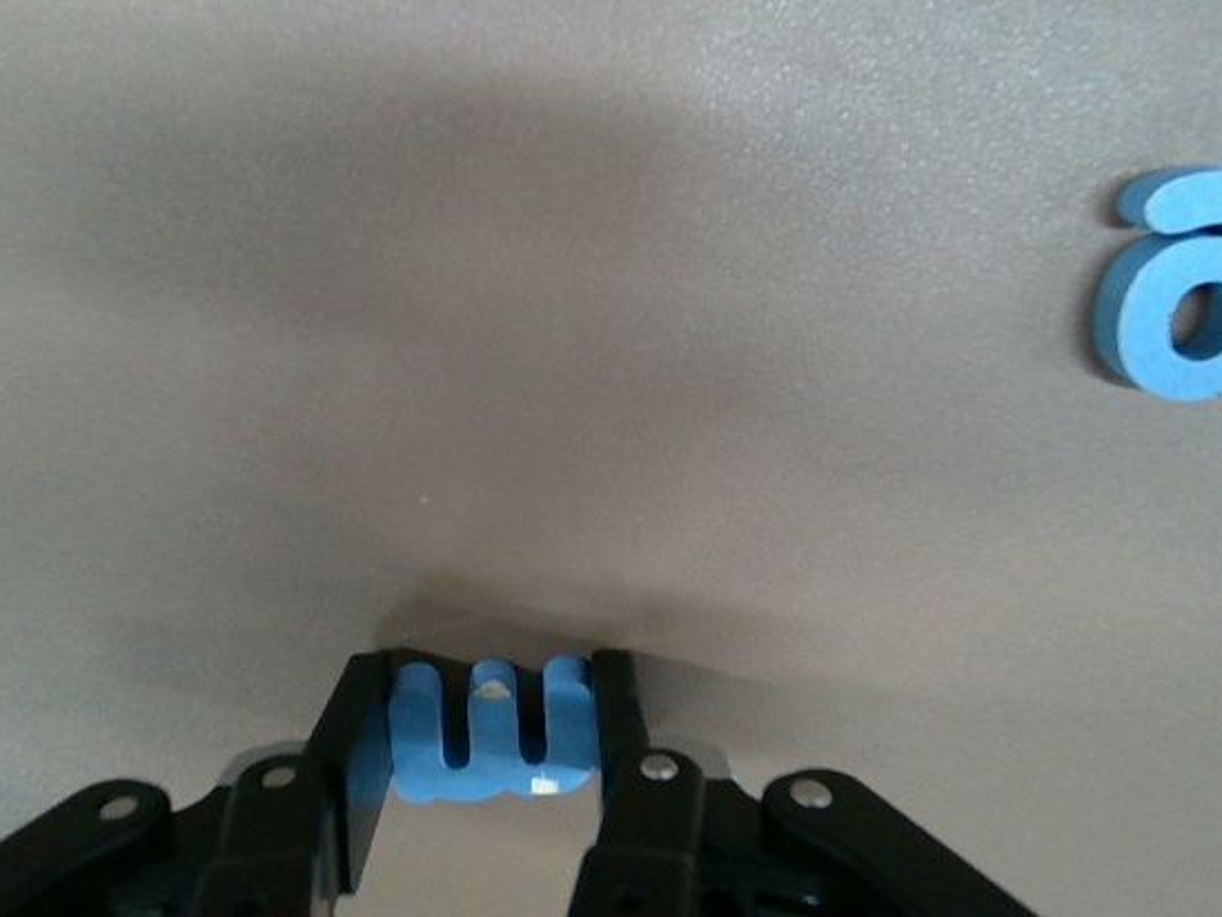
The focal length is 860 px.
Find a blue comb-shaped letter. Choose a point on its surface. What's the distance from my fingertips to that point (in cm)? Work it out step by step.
Where the fingertips would meet: at (489, 700), depth ~ 16.4 cm
Blue comb-shaped letter: at (508, 762), depth ~ 14.1 cm
Ahead = object depth - fingertip depth = 14.1 - 16.4 = -2.3 cm
Right of the fingertips ~ 0.5 cm
Down from the fingertips ~ 0.2 cm
Total distance = sqrt(ahead**2 + right**2 + down**2) = sqrt((-2.3)**2 + 0.5**2 + 0.2**2) = 2.4 cm
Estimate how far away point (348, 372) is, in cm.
14.2
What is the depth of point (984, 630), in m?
0.144
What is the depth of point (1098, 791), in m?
0.150
